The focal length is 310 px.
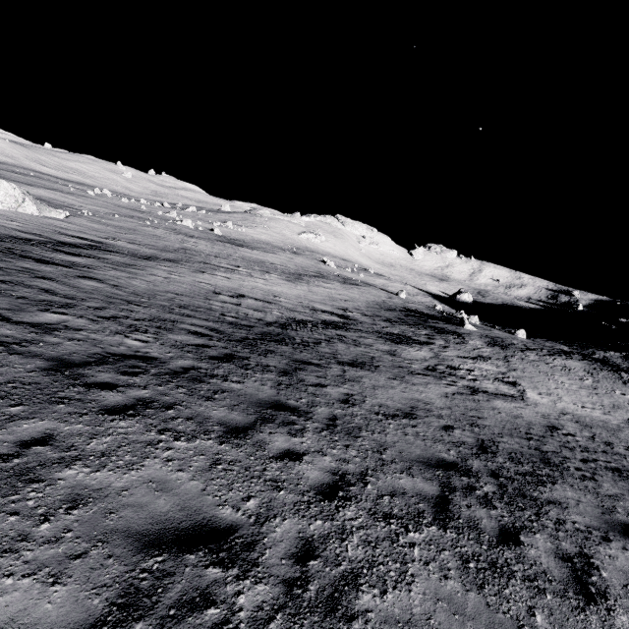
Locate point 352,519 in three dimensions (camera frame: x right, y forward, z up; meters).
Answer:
(0.59, 4.91, -3.20)

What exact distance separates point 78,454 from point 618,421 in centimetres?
2315

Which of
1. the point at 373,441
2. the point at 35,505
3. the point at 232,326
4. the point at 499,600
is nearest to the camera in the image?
the point at 35,505

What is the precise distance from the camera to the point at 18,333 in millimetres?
7637

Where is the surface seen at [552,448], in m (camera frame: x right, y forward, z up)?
(8.05, 10.62, -4.53)

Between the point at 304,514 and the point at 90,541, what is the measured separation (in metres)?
2.68

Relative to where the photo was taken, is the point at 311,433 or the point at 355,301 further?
the point at 355,301

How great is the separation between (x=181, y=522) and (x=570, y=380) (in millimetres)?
25284

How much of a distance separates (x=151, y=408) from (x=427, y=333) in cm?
2299

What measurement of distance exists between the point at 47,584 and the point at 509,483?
8.62 meters

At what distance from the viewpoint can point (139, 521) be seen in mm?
3834

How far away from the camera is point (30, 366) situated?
644 cm

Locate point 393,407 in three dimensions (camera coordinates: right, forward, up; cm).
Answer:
(254, 1010, -298)

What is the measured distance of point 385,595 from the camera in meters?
3.86

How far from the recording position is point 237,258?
36656 mm

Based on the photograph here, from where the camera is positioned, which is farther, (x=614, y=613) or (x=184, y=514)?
(x=614, y=613)

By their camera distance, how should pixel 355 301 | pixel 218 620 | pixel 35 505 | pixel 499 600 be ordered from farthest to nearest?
pixel 355 301 > pixel 499 600 > pixel 35 505 > pixel 218 620

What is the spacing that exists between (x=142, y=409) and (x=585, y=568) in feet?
27.4

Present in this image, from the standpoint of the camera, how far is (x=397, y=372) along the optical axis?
14.3 meters

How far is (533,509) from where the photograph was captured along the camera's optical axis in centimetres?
667

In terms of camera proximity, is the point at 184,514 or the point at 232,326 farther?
the point at 232,326

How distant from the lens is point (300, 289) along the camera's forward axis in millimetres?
30562

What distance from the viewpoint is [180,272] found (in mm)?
21984
